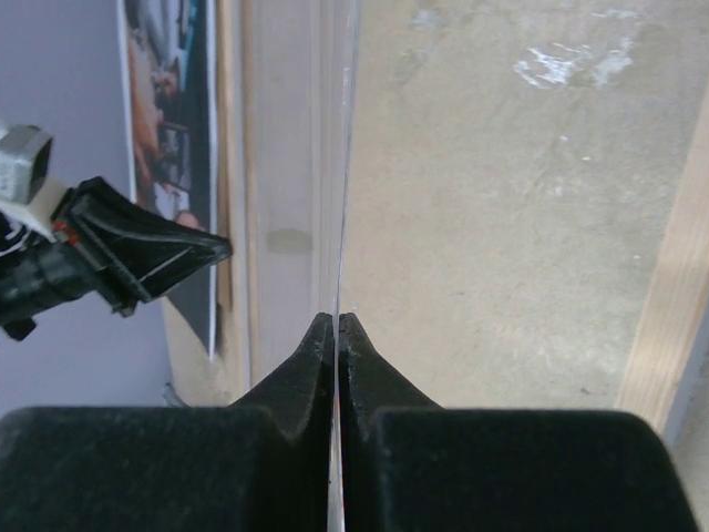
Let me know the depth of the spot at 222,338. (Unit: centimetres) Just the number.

52.9

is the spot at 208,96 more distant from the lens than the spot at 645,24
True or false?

true

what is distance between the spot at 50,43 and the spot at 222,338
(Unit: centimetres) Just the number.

47.0

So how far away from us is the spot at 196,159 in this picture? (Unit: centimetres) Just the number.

48.2

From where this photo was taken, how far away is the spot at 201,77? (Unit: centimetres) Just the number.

43.8

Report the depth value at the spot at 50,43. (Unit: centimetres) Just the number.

63.0

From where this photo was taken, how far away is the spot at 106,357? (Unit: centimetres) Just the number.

71.9

